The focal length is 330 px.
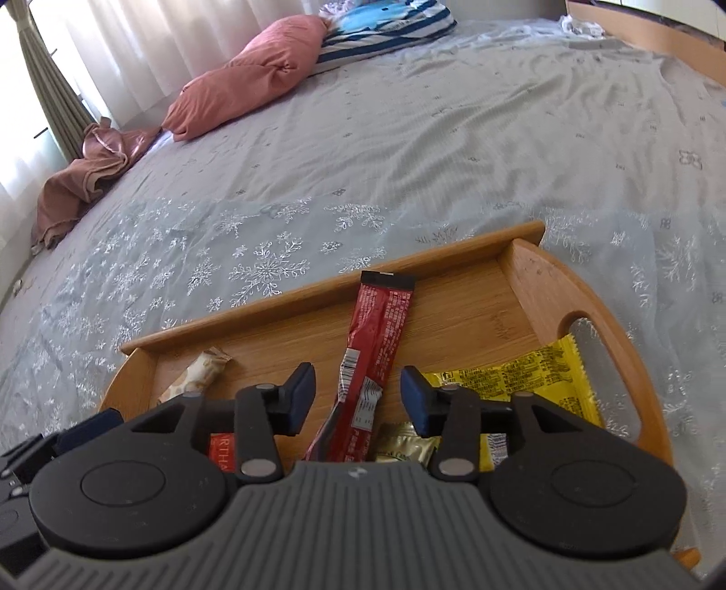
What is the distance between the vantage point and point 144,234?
465 millimetres

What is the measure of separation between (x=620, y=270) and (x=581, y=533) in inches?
8.71

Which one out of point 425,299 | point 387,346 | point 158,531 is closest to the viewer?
point 158,531

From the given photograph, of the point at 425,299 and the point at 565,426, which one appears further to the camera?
the point at 425,299

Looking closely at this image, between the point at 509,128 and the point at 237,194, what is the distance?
1.214ft

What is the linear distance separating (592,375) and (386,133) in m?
0.390

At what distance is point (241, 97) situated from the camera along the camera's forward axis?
73.5 cm

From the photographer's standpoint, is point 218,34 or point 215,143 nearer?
point 215,143

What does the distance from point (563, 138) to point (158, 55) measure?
155.0 centimetres

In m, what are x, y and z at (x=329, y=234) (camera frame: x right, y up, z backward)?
(-0.027, 0.051, -0.310)

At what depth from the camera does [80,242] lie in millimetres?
646

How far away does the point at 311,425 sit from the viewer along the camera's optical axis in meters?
0.188

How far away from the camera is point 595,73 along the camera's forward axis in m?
0.428

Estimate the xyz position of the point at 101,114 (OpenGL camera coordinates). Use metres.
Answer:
(-1.221, 0.832, -1.098)

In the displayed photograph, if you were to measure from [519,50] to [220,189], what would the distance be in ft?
2.422

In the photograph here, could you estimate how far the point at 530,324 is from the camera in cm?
19.0

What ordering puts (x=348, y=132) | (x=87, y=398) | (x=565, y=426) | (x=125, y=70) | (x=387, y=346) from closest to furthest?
1. (x=565, y=426)
2. (x=387, y=346)
3. (x=87, y=398)
4. (x=348, y=132)
5. (x=125, y=70)

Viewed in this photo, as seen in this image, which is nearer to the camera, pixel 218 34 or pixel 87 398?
pixel 87 398

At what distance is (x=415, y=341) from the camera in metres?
0.207

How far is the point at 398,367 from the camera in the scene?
0.652 feet

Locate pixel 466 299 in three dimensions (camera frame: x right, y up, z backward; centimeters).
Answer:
(7.1, -0.6, -21.6)

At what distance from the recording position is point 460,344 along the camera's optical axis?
0.196 meters

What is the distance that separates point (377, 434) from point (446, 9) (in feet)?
3.768
